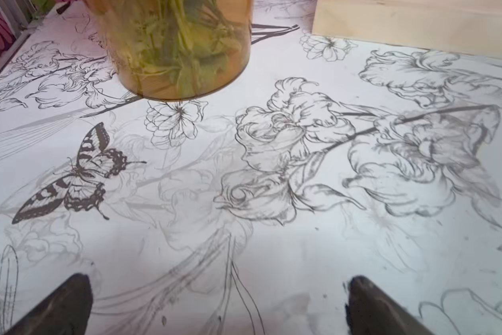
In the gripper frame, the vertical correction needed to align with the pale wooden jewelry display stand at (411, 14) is 7.2 centimeters up.
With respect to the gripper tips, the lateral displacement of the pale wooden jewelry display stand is 17.7 centimeters to the right.
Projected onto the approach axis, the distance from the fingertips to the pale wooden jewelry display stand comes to 20.5 centimeters.
